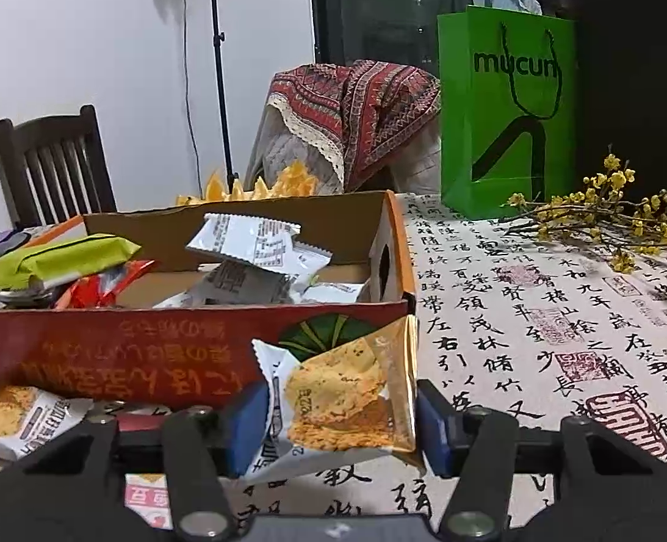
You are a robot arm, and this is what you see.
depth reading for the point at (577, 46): 47 centimeters
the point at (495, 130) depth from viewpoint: 51 centimeters
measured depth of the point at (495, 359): 27 centimeters
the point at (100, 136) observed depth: 123 centimeters
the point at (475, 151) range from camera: 52 centimeters
